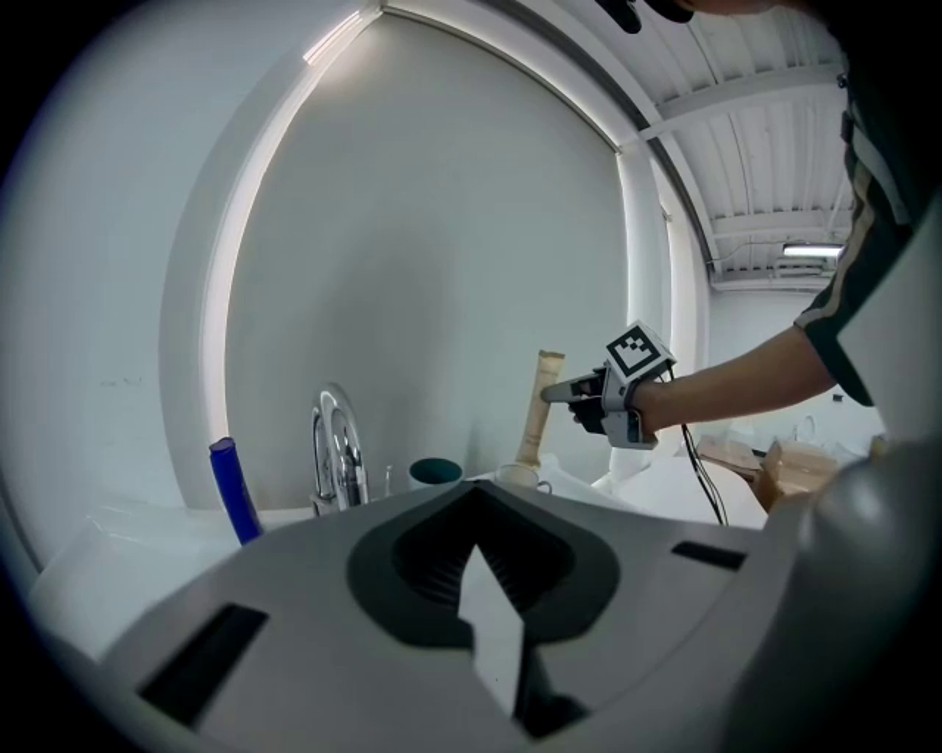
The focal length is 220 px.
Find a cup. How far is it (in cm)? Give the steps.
Position in the image: (430, 471)
Edges: (409, 476), (458, 466)
Size in pixels = √((458 − 409)² + (476 − 466)²) = 50 px
Real size ≈ 7.2 cm
Distance from the camera = focal length × real size / size in pixels = 220 × 7.2 / 50 = 31.7 cm
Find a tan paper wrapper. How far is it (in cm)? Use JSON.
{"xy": [551, 362], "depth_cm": 36.4}
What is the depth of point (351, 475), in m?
0.125
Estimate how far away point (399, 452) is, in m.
0.479
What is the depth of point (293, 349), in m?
0.349
